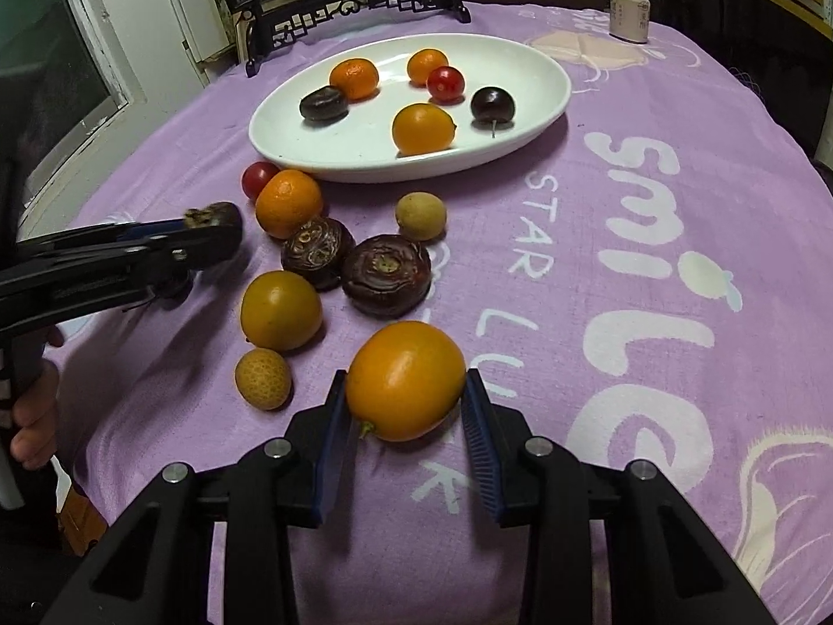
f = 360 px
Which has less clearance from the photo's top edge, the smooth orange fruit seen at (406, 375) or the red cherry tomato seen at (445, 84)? the red cherry tomato
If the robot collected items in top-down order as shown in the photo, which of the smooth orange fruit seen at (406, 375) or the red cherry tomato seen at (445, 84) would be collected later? the smooth orange fruit
